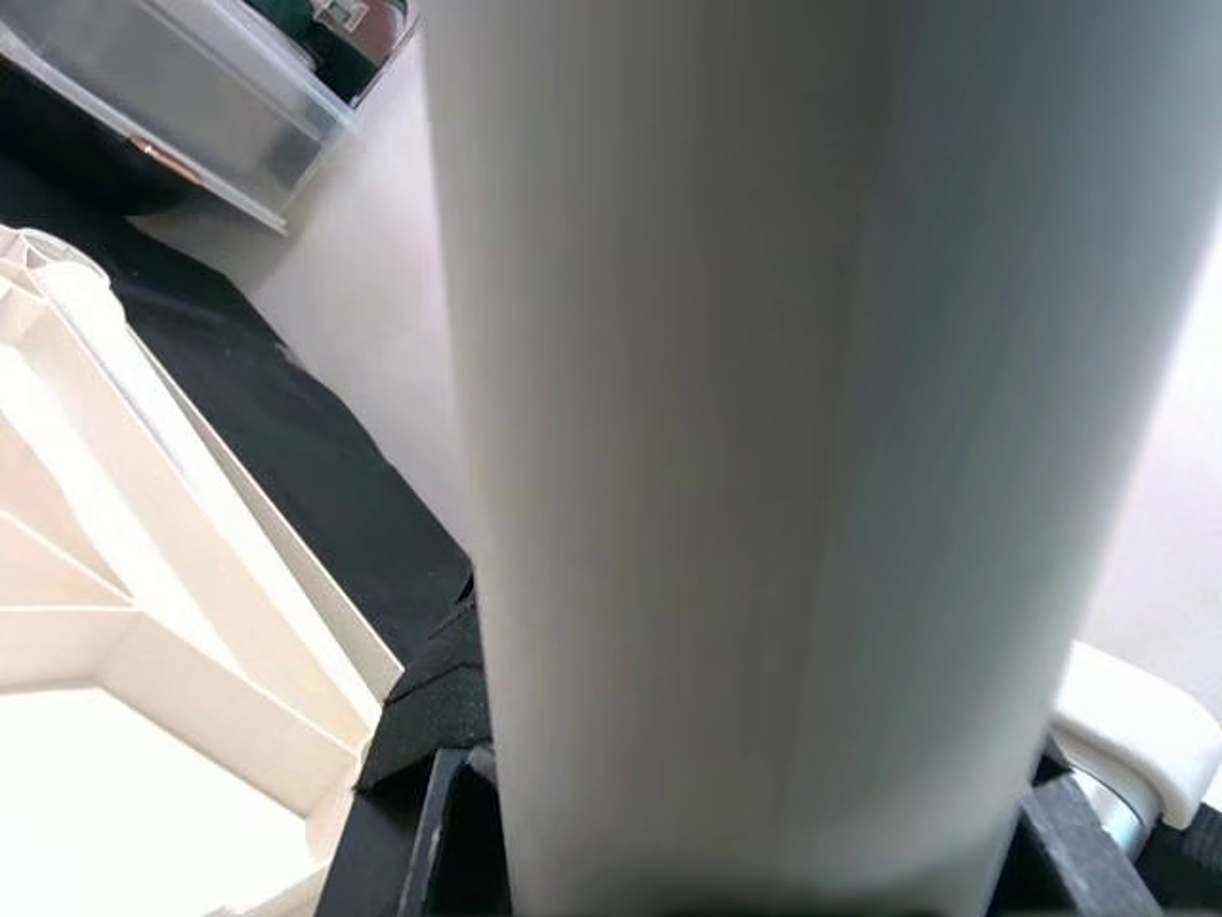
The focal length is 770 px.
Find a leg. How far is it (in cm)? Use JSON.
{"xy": [726, 480], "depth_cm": 4.1}
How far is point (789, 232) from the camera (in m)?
0.037
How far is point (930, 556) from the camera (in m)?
0.044
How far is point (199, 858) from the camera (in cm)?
26.4
